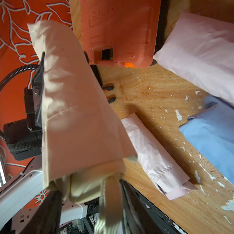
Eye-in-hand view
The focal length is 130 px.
Prompt: For this image, determine the depth of the spot at <222, 8>.
Response: 19.5 centimeters

Prompt: For this image, determine the depth of the spot at <201, 32>.
Response: 17.9 centimeters

Prompt: For this image, determine the depth of the spot at <141, 132>.
Response: 30.7 centimeters

